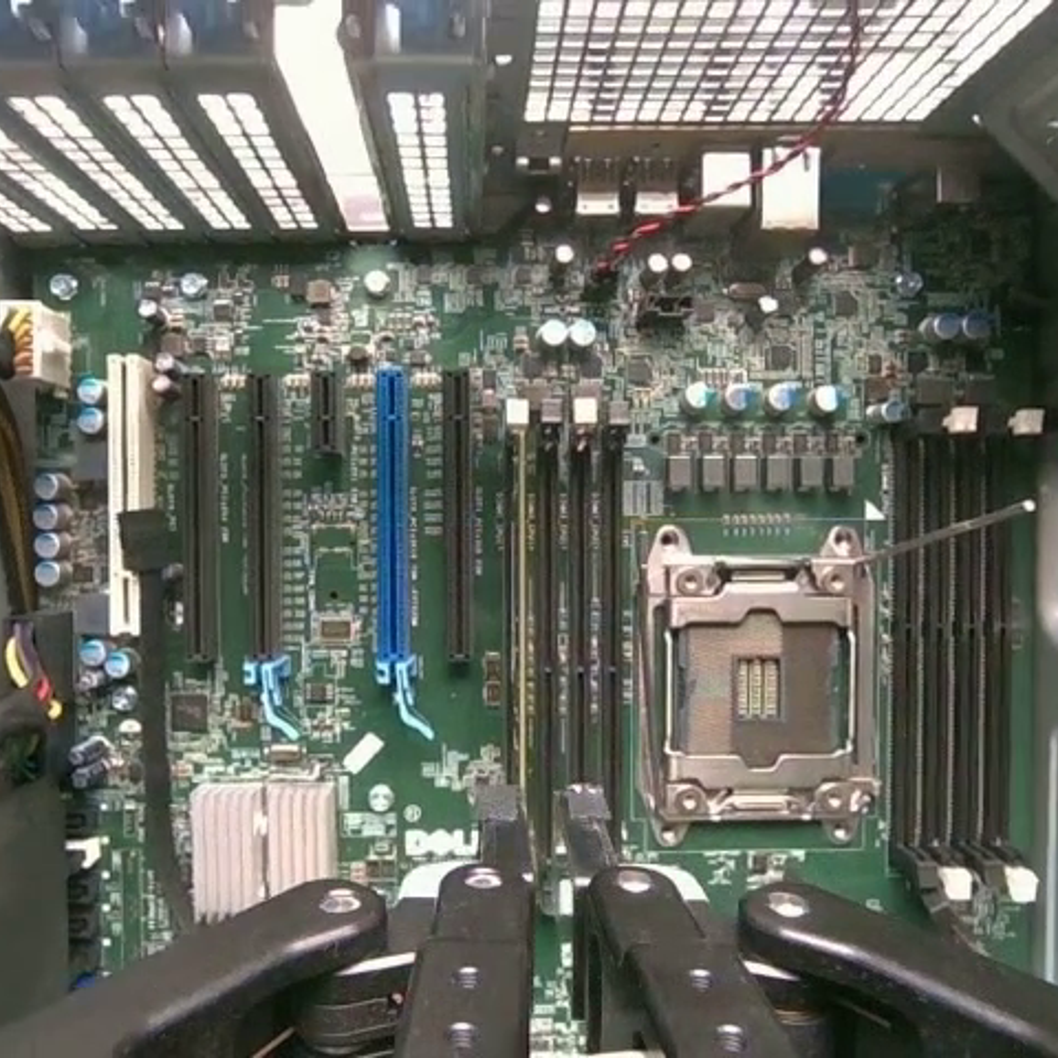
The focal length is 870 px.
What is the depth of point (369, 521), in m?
0.278
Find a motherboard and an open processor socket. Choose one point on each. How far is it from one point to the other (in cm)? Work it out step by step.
Motherboard: pixel (329, 574), depth ~ 27.8 cm
Open processor socket: pixel (752, 673), depth ~ 27.8 cm
Gap across the image ~ 13.9 cm
Depth gap = 27.8 - 27.8 = 0.0 cm
Straight-line distance = sqrt(gap across the image**2 + depth gap**2) = sqrt(13.9**2 + 0.0**2) = 13.9 cm
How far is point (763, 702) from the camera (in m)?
0.278
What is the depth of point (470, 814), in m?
0.279
